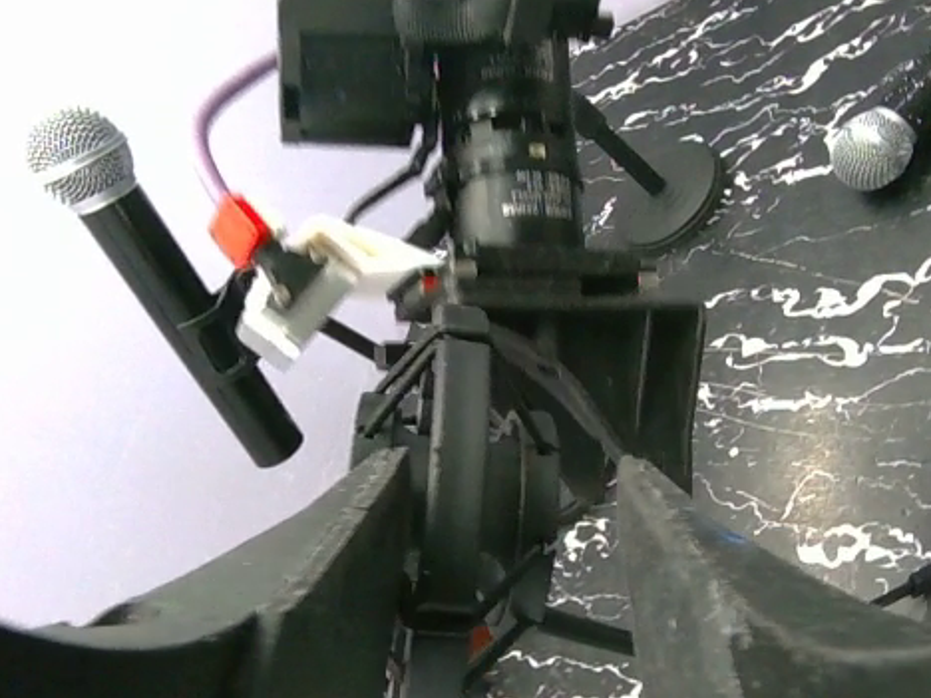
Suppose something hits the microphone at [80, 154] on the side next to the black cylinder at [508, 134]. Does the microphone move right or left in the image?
left
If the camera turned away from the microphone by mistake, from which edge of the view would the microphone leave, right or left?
left
